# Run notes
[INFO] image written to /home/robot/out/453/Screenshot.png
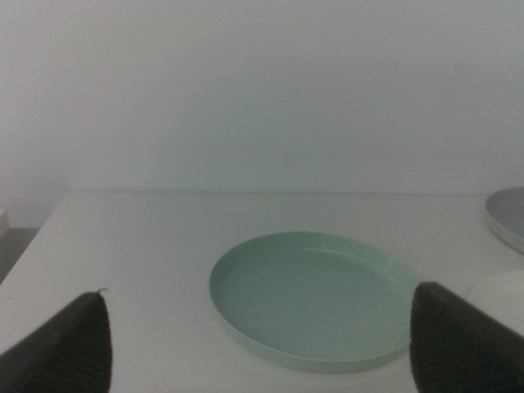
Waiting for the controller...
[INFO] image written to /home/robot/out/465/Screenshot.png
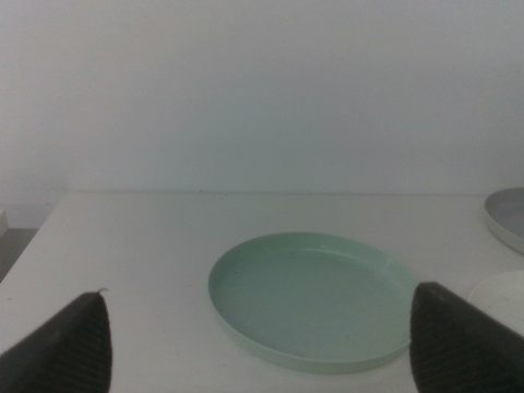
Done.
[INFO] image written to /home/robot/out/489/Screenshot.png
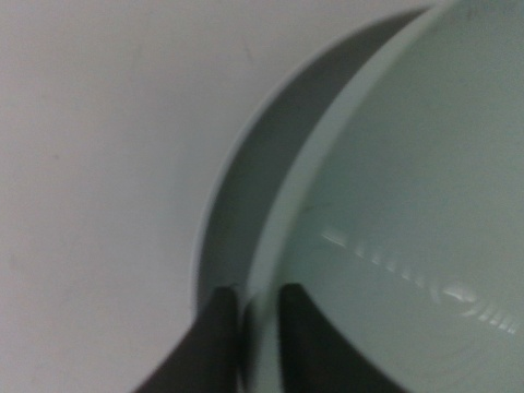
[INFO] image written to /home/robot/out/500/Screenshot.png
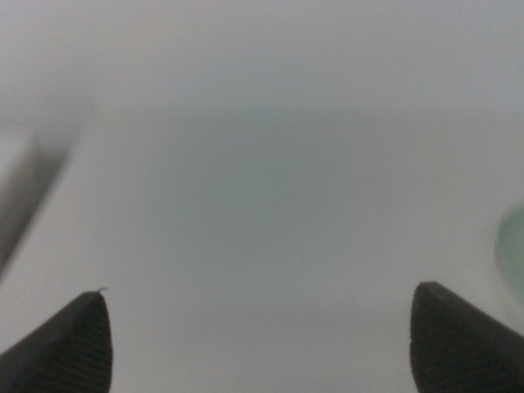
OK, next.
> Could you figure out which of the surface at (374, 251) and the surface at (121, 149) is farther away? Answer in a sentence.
The surface at (121, 149) is deeper.
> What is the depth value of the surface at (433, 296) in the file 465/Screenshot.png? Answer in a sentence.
It's about 0.108 m away.
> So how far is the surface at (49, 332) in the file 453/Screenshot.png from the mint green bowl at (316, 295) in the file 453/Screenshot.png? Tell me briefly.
Looks like 0.367 m.
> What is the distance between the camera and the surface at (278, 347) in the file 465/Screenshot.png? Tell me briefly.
Roughly 0.383 m from the viewpoint.
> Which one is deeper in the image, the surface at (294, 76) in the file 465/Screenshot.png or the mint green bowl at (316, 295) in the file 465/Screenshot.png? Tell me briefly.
Farther: the surface at (294, 76) in the file 465/Screenshot.png
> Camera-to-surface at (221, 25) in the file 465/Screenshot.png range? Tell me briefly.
0.557 m or so.
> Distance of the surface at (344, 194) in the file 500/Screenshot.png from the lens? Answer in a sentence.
The depth is 0.488 m.
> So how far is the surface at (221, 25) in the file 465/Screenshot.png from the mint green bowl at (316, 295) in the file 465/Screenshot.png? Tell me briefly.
Somewhere around 0.317 m.
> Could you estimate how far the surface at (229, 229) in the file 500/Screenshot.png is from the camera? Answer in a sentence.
That's 0.442 m.
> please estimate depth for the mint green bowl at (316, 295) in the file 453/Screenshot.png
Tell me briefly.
0.445 m.
